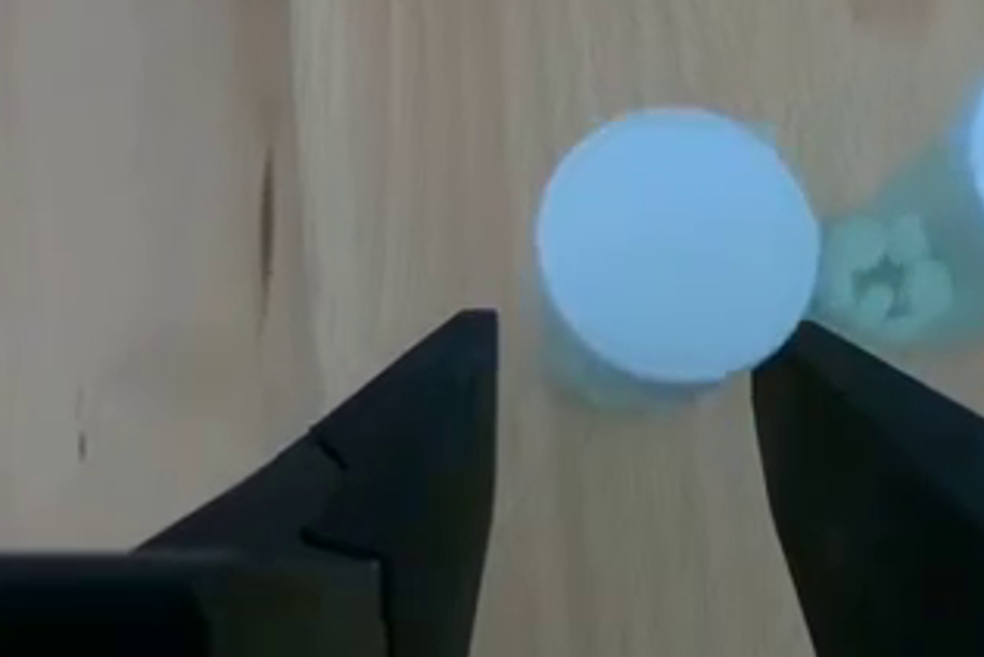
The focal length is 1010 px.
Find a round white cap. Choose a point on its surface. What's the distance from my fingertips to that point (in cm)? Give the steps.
Where the fingertips would meet: pixel (628, 368), depth ≈ 11.0 cm
Round white cap: pixel (674, 228), depth ≈ 9.4 cm
Forward = object depth - fingertip depth = 9.4 - 11.0 = -1.6 cm
Right of the fingertips ≈ 0.3 cm
Down from the fingertips ≈ -1.6 cm
Straight-line distance = √(forward² + right² + down²) = √((-1.6)² + 0.3² + (-1.6)²) = 2.3 cm
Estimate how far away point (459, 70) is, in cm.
16.4
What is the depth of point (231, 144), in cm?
20.7
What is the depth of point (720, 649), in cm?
14.2
